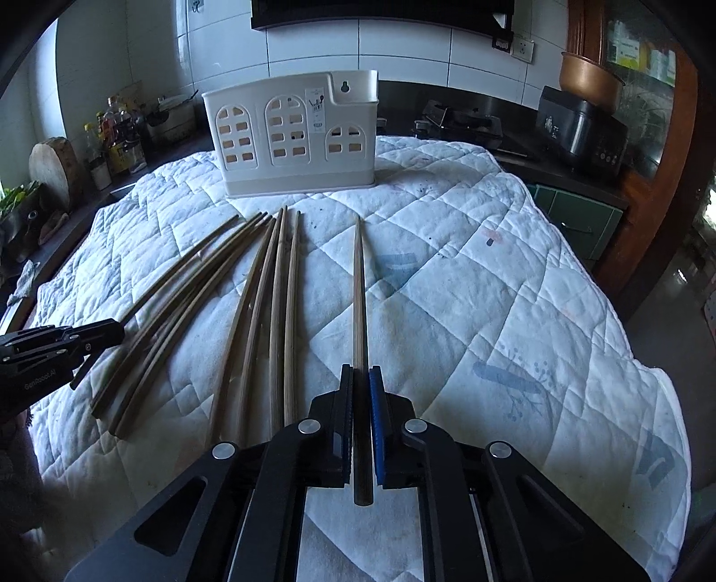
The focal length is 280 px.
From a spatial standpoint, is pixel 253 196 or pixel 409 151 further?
pixel 409 151

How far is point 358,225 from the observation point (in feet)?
0.823

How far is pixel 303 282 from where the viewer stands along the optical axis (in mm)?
204

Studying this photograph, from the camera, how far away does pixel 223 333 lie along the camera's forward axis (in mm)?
171

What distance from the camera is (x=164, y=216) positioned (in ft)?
0.957

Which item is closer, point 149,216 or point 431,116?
point 149,216

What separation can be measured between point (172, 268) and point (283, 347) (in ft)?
0.467

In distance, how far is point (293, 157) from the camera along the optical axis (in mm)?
270

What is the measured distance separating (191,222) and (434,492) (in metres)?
0.335

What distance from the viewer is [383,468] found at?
6.6 cm

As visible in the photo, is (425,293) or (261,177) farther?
(261,177)

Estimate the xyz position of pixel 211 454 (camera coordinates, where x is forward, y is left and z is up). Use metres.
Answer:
(0.060, 0.040, -0.041)

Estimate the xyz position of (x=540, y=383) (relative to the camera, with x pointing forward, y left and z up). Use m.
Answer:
(0.144, -0.119, -0.051)

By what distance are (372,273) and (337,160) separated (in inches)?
6.16

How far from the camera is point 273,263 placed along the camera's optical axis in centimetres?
21.6

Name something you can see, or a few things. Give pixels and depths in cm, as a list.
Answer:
- stove [461,121]: 61.6 cm

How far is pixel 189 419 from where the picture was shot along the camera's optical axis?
0.432ft

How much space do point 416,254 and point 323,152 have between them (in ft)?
0.523
